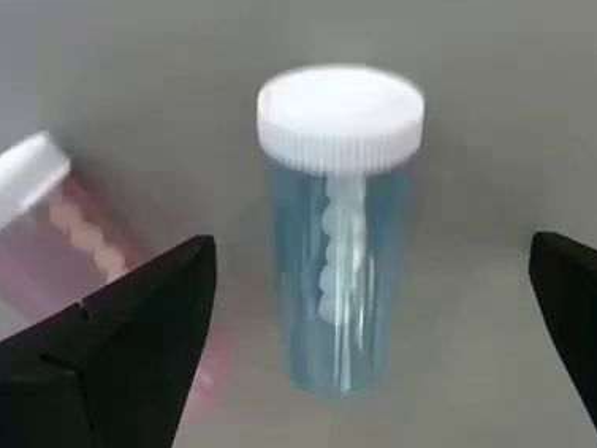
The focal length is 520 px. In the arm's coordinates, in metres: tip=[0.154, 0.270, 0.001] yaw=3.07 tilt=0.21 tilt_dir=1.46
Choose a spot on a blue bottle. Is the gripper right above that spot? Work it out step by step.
Blue bottle: pixel (338, 228)
Going straight down, the gripper lands at: (386, 260)
Offset right in the picture: about -0.010 m
Offset up in the picture: about 0.015 m
Picture right, in the arm's axes = (cos(yaw), sin(yaw)) = (cos(3.07), sin(3.07)) = (-0.997, 0.072)
Picture up, in the arm's axes = (-sin(yaw), cos(yaw)) = (-0.072, -0.997)
Move = offset right * picture right + offset up * picture up = -0.010 * (-0.997, 0.072) + 0.015 * (-0.072, -0.997) = (0.009, -0.016) m
New position = tip + move = (0.154, 0.270) + (0.009, -0.016) = (0.163, 0.254) m
Length of the move = sqrt(0.009^2 + (-0.016)^2) = 0.018 m
Lined up (within 0.02 m)? 0.018 < 0.02, so yes
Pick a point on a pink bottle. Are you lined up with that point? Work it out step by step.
Pink bottle: pixel (40, 235)
Going straight down, the gripper lands at: (386, 260)
Offset right in the picture: about -0.063 m
Offset up in the picture: about 0.017 m
Picture right, in the arm's axes = (cos(yaw), sin(yaw)) = (cos(3.07), sin(3.07)) = (-0.997, 0.072)
Picture up, in the arm's axes = (-sin(yaw), cos(yaw)) = (-0.072, -0.997)
Move = offset right * picture right + offset up * picture up = -0.063 * (-0.997, 0.072) + 0.017 * (-0.072, -0.997) = (0.062, -0.021) m
New position = tip + move = (0.154, 0.270) + (0.062, -0.021) = (0.216, 0.249) m
Length of the move = sqrt(0.062^2 + (-0.021)^2) = 0.065 m
Lined up (within 0.02 m)? 0.065 >= 0.02, so no
